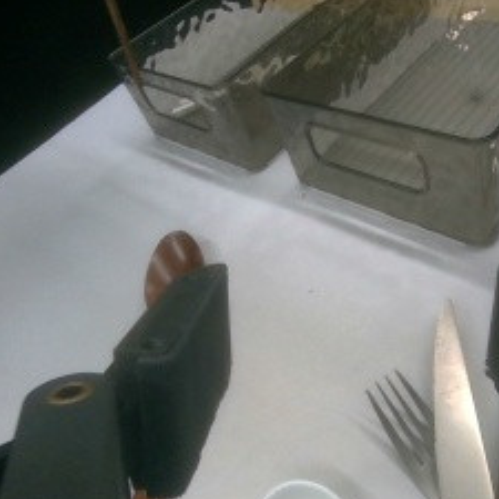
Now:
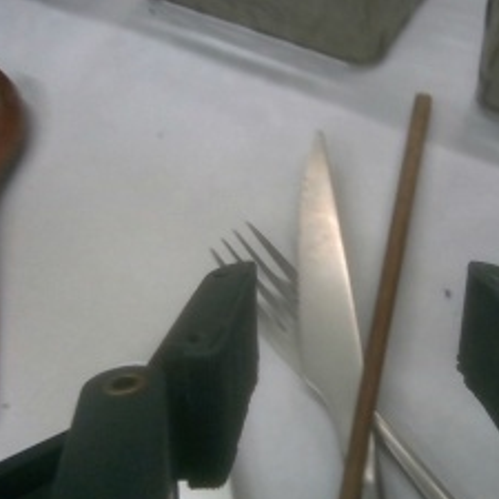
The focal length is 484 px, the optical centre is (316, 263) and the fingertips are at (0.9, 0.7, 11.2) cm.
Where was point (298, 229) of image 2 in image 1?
[432, 378]
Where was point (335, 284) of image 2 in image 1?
[466, 427]
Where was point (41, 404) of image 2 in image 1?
out of view
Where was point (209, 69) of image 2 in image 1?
[350, 242]
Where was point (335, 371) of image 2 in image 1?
out of view
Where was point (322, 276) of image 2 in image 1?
[455, 419]
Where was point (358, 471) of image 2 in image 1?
out of view
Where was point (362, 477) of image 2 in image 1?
out of view
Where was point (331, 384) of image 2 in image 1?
out of view
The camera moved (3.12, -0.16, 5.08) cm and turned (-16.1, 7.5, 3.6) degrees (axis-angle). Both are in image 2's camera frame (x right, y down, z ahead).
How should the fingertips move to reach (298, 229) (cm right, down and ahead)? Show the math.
In image 1: (432, 378)
Lens distortion: small
Corrected for the turn = (432, 378) rotated by (16.1, -7.5, -3.6) degrees = (367, 234)
Disparity in x = 367 - 298 = 69 px
Pixels from centre = 367 - 316 = 51 px
Depth = (focal length × move right - pixels from centre × move ahead) / disparity = (484 × 3.12 - 51 × 5.08) / 69 = (1510.08 - 259.08) / 69 = 1251 / 69 = 18.1 cm
Right of the camera = (x - centre x) × depth / focal length = (298 - 316) × 18.1 / 484 = -0.7 cm
Down from the camera = (y - centre y) × depth / focal length = (229 - 263) × 18.1 / 484 = -1.3 cm
From the fingertips = (right, down, depth) - fingertips = (-0.7, -1.3, 18.1) - (0.9, 0.7, 11.2) = (-1.6, -2.0, 6.9) cm
If I closed now, would that point be between the fingertips? no
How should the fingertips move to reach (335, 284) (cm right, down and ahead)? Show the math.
In image 1: (466, 427)
Lens distortion: small
Corrected for the turn = (466, 427) rotated by (16.1, -7.5, -3.6) degrees = (398, 275)
Disparity in x = 398 - 335 = 63 px
Pixels from centre = 398 - 316 = 82 px
Depth = (focal length × move right - pixels from centre × move ahead) / disparity = (484 × 3.12 - 82 × 5.08) / 63 = (1510.08 - 416.56) / 63 = 1093.52 / 63 = 17.4 cm
Right of the camera = (x - centre x) × depth / focal length = (335 - 316) × 17.4 / 484 = 0.7 cm
Down from the camera = (y - centre y) × depth / focal length = (284 - 263) × 17.4 / 484 = 0.8 cm
From the fingertips = (right, down, depth) - fingertips = (0.7, 0.8, 17.4) - (0.9, 0.7, 11.2) = (-0.2, 0.1, 6.2) cm
If I closed now, would that point be between the fingertips? no
